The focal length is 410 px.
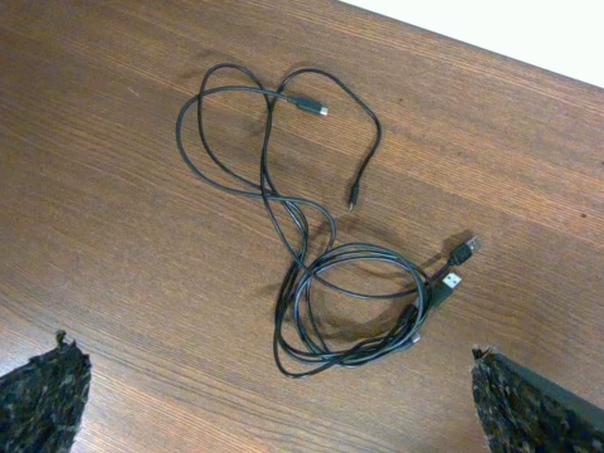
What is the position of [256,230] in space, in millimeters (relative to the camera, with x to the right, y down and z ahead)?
(-44, 4, 390)

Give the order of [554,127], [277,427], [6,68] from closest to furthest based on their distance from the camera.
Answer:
[277,427] < [554,127] < [6,68]

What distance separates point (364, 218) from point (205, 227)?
0.498 feet

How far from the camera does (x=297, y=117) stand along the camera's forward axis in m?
0.403

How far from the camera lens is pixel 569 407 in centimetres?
7.1

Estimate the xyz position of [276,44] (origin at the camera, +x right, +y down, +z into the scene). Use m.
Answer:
(-0.027, -0.185, 0.414)

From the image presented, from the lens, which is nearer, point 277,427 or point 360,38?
point 277,427

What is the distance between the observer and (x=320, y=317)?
1.240 feet

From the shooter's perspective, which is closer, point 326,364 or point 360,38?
point 326,364

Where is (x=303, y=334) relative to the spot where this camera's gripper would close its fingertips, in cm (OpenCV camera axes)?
(0.5, 6.5, 28.0)

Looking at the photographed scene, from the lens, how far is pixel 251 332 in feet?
1.241

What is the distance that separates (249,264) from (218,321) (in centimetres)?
6.0

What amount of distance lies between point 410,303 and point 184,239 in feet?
0.722

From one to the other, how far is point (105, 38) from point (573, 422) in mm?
492

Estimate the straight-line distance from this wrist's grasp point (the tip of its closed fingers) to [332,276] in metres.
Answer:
0.289

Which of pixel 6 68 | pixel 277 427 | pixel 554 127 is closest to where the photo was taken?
pixel 277 427

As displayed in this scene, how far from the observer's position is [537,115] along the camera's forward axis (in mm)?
394

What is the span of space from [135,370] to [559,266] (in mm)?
403

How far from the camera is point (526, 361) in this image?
36.6cm

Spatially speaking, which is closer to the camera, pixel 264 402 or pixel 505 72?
pixel 264 402

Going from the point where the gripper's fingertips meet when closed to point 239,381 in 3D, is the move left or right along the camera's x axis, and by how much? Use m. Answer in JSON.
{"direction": "left", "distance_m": 0.054}

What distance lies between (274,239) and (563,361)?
279 mm

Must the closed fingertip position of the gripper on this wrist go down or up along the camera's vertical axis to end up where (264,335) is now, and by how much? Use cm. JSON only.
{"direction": "down", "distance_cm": 6.7}

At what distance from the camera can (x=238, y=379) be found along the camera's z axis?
373 mm

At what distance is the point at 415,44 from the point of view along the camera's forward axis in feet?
1.338

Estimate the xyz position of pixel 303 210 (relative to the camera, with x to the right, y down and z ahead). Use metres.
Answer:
(0.001, -0.015, 0.392)

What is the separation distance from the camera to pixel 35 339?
38.5cm
